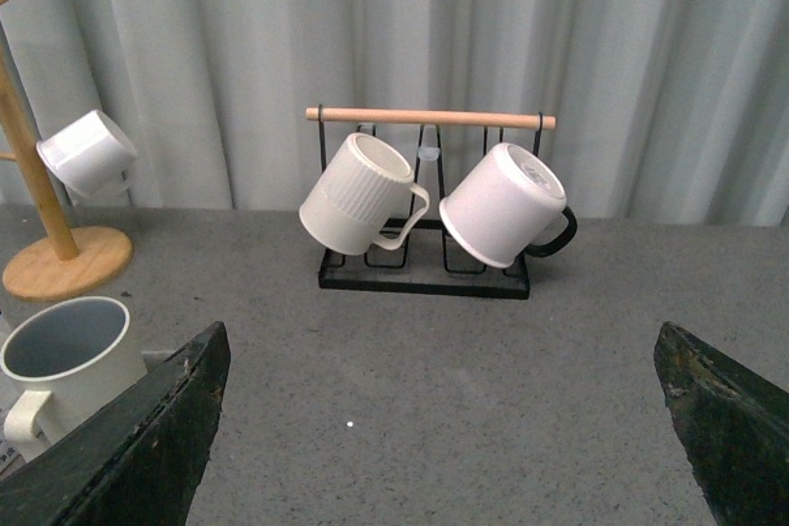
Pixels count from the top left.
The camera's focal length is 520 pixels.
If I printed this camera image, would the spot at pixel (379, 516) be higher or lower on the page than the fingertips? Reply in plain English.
The spot at pixel (379, 516) is lower in the camera image.
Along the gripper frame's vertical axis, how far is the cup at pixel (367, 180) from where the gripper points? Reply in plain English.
For the arm to point straight at the cup at pixel (367, 180), its up/down shift in the gripper frame is 14.3 cm down.
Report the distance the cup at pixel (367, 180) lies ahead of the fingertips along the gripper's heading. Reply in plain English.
To be level with the cup at pixel (367, 180), the gripper must still advance 36.3 cm.
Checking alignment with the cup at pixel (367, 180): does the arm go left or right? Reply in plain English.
Relative to my fingers, the cup at pixel (367, 180) is on my left.
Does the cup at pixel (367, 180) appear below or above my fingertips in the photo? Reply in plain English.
In the photo, the cup at pixel (367, 180) is above the fingertips.
